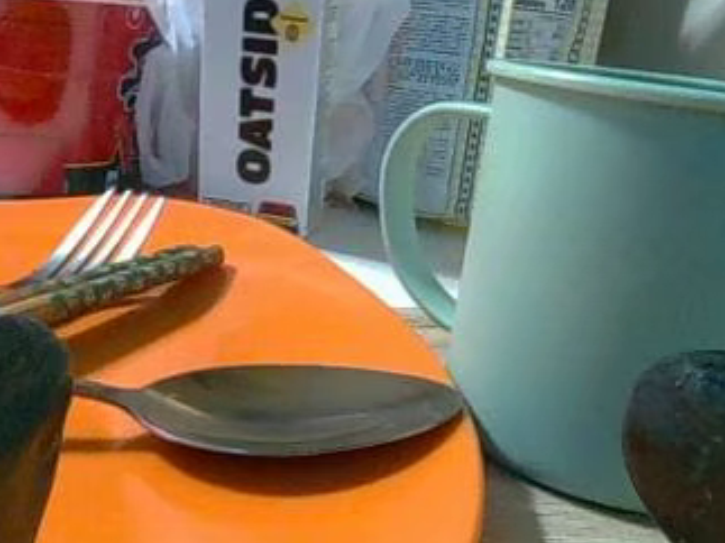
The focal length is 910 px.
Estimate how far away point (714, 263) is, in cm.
15.7
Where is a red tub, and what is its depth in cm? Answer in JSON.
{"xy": [14, 77], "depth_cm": 35.4}
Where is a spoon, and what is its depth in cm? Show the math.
Pixel: (263, 411)
Edge pixels: (126, 410), (459, 410)
Size in pixels = 459 - 126 = 333 px
Physical size ~ 6.4 cm
Distance from the camera = focal length * physical size / size in pixels = 910 * 6.4 / 333 = 17.5 cm
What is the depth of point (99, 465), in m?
0.162
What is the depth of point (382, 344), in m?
0.212
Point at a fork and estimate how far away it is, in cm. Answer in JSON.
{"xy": [113, 227], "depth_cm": 26.3}
